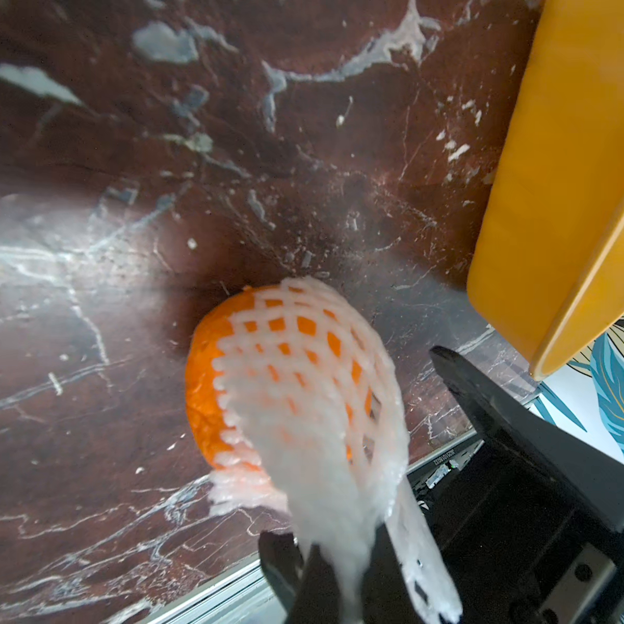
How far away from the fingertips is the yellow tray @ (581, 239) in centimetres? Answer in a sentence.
The yellow tray is 12.7cm away.
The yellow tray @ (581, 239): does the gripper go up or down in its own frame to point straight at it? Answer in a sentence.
It's up in the gripper's frame.
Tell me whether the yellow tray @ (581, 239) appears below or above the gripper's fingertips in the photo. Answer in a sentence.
In the photo, the yellow tray @ (581, 239) is above the gripper's fingertips.
